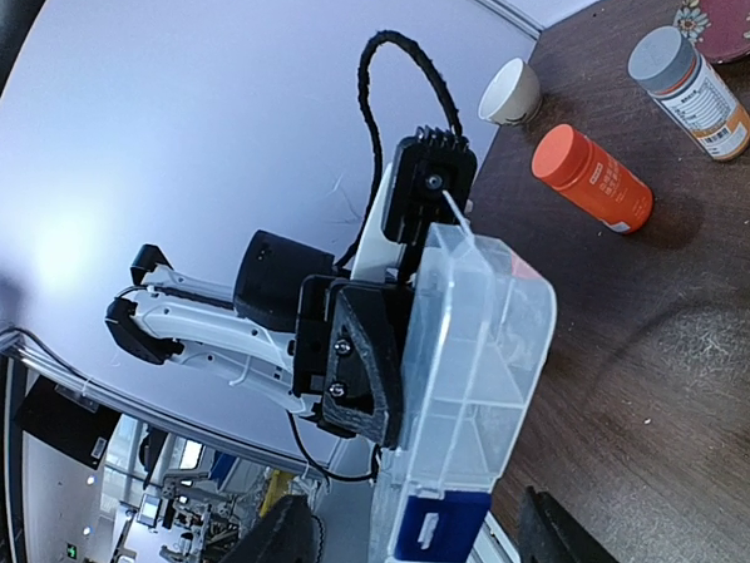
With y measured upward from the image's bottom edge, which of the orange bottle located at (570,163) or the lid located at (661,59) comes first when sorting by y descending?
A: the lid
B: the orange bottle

A

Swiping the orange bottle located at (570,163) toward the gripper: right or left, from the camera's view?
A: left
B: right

A

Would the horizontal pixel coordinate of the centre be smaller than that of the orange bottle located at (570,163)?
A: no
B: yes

B

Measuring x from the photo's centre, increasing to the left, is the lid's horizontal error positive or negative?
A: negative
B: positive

A

